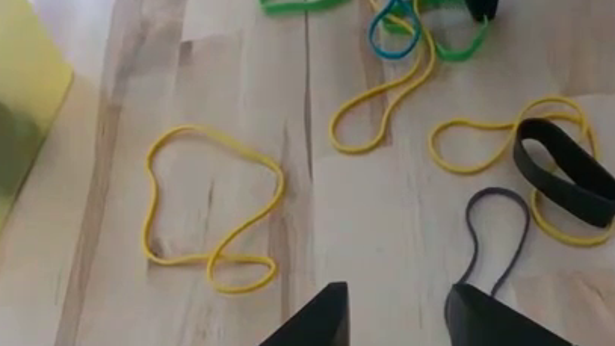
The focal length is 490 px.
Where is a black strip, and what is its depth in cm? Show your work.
Location: (591, 197)
Edges: (517, 131), (614, 217)
Size in the image = √((614 − 517)² + (217 − 131)²) = 130 px
Physical size ≈ 5.8 cm
Distance = focal length × physical size ÷ size in the image = 490 × 5.8 ÷ 130 = 21.9 cm
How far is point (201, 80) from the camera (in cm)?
30.3
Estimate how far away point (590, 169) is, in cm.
21.2
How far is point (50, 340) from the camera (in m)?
0.24
